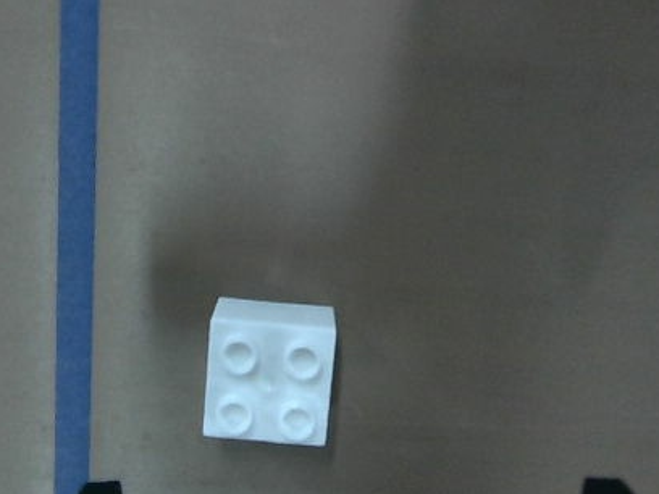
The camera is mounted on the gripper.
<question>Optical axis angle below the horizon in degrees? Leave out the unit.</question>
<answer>78</answer>
